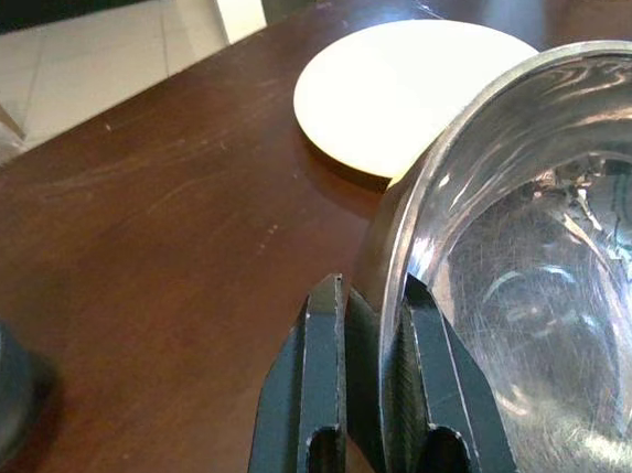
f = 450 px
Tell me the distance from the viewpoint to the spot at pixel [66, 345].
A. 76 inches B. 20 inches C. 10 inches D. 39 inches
C.
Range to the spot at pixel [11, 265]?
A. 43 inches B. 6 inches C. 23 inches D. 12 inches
D.
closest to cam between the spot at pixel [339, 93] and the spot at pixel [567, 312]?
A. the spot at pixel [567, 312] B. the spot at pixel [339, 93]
A.
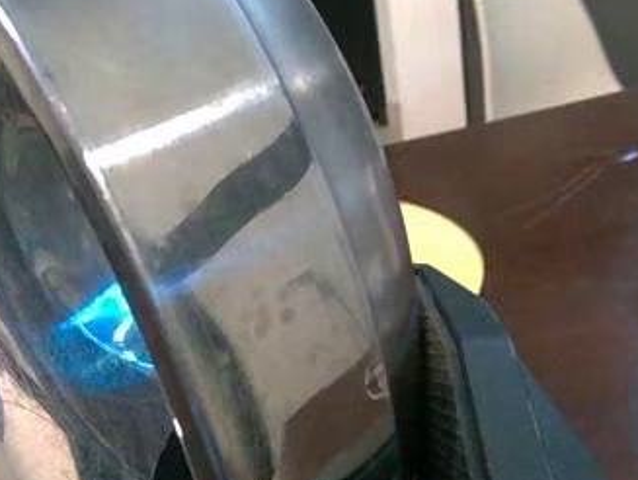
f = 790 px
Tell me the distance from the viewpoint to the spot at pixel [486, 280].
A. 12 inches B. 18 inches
B.
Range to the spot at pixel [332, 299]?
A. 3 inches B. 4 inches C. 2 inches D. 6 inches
A.
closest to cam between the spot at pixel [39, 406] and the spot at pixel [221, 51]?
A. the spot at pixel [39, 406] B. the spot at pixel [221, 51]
B.
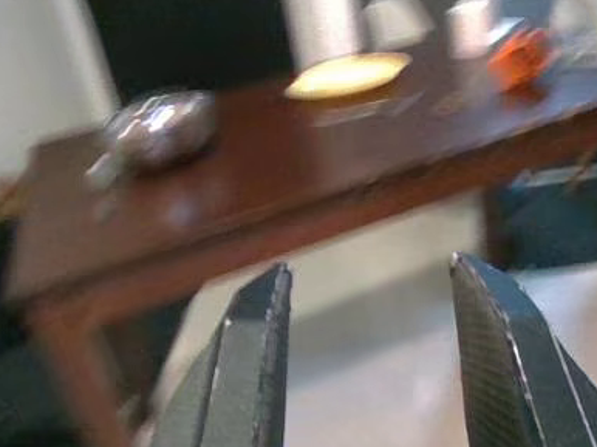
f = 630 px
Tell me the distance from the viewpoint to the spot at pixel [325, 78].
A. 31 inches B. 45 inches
B.
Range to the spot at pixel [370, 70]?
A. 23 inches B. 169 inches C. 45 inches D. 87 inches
C.
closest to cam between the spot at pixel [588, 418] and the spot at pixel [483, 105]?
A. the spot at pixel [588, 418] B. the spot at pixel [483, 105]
A.
